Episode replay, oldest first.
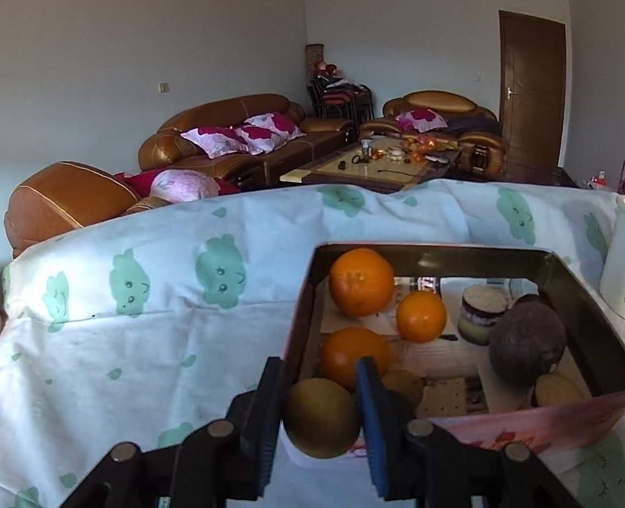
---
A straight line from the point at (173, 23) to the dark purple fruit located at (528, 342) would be 3268mm long.
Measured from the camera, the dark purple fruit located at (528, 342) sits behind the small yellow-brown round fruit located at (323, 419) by 50mm.
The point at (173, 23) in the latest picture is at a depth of 2186mm.
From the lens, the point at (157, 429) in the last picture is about 158mm away.
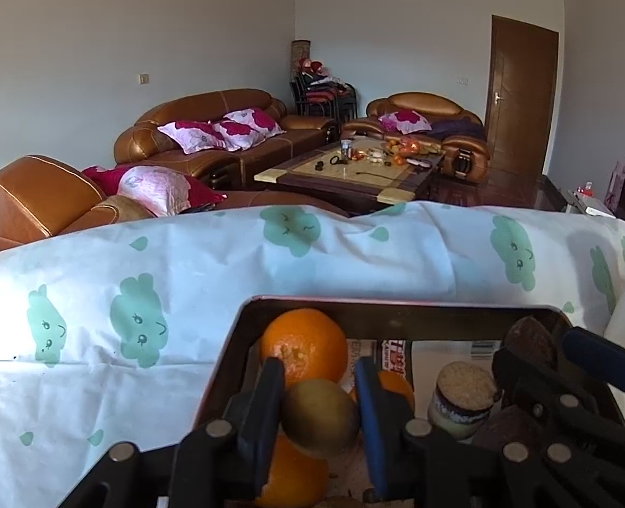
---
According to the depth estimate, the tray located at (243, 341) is 173mm from the camera.
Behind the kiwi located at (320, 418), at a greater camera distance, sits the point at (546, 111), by 2976mm.
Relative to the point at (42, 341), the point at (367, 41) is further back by 3377mm.
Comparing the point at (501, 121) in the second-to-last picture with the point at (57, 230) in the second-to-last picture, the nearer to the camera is the point at (57, 230) in the second-to-last picture.
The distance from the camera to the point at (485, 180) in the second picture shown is 3249mm.
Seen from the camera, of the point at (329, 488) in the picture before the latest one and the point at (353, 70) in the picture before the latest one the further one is the point at (353, 70) in the picture before the latest one.
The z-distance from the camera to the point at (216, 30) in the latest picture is 2672mm.
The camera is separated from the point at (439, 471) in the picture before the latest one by 56mm.
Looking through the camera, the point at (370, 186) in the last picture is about 1455mm away.
